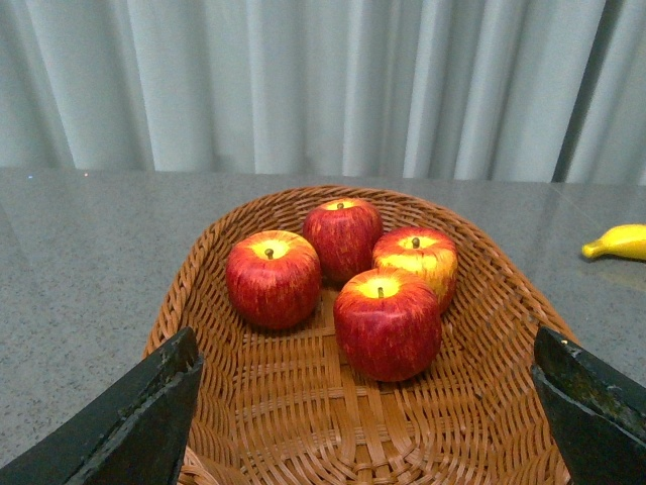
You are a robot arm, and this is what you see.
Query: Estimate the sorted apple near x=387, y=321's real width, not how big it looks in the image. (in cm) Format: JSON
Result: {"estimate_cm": 6.6}
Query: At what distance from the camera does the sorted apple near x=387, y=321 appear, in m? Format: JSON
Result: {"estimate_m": 0.239}
